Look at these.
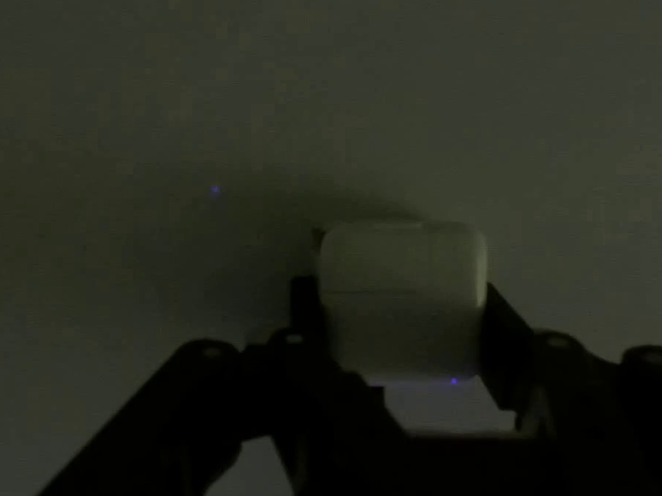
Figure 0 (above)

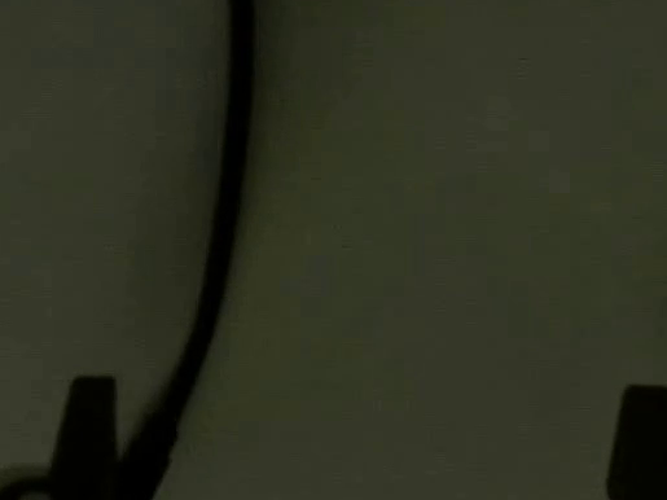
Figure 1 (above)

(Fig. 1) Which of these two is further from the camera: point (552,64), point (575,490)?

Point (575,490)

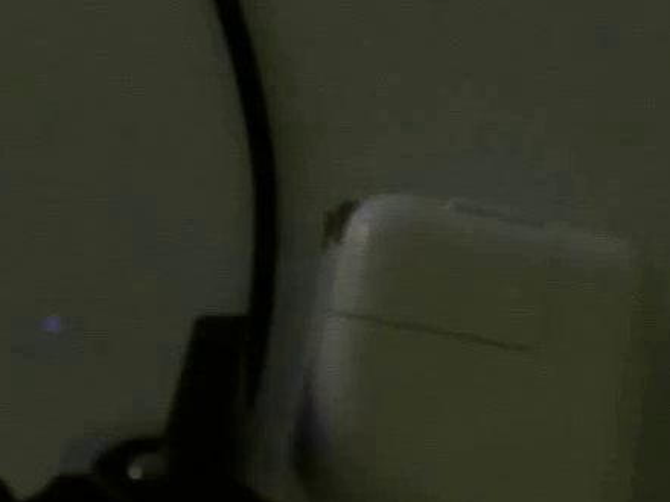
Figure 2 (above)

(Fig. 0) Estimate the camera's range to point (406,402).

0.186m

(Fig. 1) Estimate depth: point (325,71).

0.163m

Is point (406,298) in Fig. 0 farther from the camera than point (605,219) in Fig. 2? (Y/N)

N

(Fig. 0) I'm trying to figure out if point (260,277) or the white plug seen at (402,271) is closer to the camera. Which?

The white plug seen at (402,271)

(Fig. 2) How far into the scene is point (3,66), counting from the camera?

0.178m

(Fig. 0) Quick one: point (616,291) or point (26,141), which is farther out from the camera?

Point (616,291)

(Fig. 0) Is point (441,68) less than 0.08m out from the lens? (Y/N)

N

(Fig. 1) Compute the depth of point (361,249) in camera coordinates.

0.174m

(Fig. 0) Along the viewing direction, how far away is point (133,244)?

0.171m

